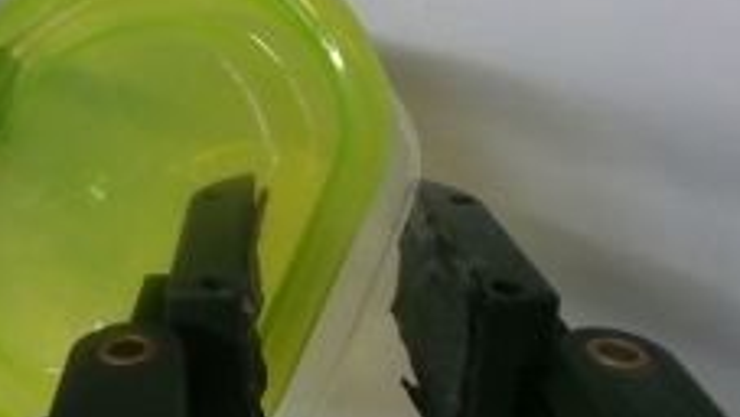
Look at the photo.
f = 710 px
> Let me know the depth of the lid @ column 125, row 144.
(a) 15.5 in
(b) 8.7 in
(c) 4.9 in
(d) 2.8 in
c
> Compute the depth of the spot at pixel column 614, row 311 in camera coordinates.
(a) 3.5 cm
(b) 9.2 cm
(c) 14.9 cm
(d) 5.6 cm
c
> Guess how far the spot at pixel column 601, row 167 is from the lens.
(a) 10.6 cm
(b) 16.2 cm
b
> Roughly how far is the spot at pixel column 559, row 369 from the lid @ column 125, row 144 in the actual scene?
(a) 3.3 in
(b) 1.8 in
a
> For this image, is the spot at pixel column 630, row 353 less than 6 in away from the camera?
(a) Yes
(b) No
a
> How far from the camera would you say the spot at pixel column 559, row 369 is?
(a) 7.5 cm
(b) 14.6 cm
a
